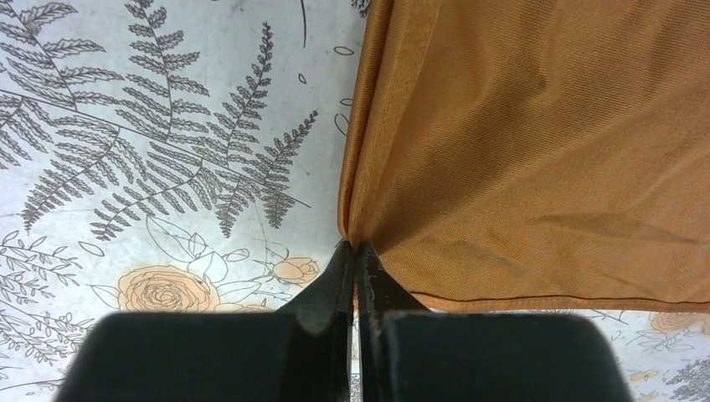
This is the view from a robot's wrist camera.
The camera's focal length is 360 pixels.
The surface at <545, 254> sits 6.5 inches from the camera.
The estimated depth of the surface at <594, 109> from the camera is 4.7 inches.
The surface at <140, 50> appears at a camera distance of 3.9 inches.
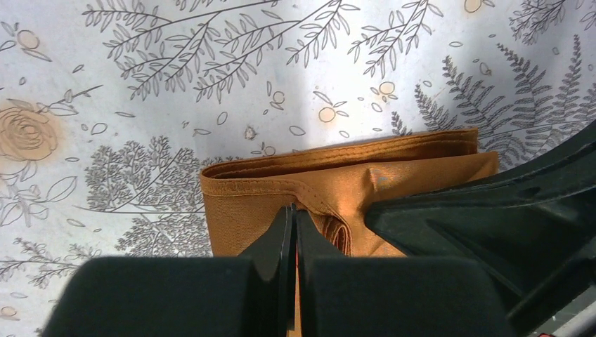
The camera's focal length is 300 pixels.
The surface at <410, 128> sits 6.5 inches from the camera.
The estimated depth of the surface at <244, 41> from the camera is 5.5 inches.
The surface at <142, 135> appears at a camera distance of 5.9 inches.
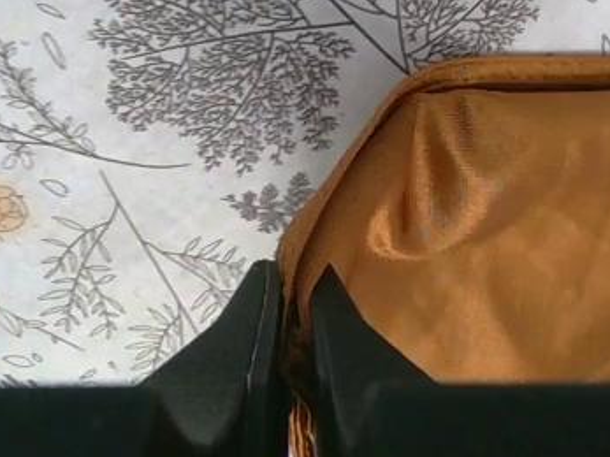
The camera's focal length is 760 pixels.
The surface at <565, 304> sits 7.9 inches from the camera.
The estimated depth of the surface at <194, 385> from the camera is 3.3 inches.
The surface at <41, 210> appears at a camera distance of 7.8 inches.
